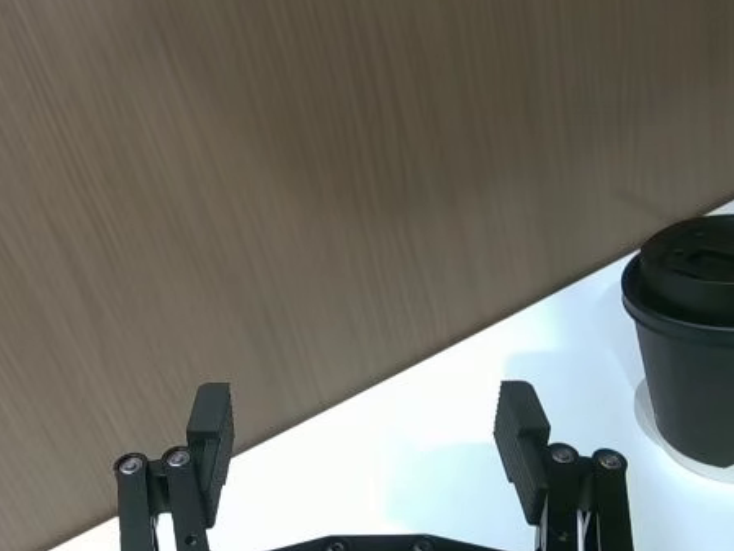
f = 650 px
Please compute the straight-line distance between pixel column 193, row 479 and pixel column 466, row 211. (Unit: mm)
The direct distance between pixel column 193, row 479 and pixel column 466, row 211 works out to 328 mm.

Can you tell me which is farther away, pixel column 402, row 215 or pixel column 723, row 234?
Given pixel column 402, row 215 and pixel column 723, row 234, the farther one from the lens is pixel column 402, row 215.

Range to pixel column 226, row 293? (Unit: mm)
From where the picture was taken, pixel column 226, row 293 is about 387 mm away.

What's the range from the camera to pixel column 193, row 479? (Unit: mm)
The range from the camera to pixel column 193, row 479 is 155 mm.

